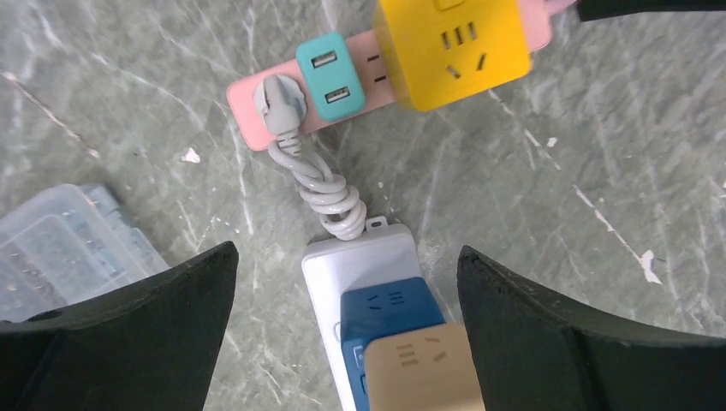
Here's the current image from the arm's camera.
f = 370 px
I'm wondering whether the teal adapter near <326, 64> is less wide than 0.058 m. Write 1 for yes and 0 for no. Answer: 1
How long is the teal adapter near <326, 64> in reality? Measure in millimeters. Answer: I'd put the teal adapter near <326, 64> at 40 mm.
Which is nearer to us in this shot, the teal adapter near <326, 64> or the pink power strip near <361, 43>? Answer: The teal adapter, by the look of it.
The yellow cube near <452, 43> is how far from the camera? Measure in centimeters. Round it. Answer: I'd say 17 cm.
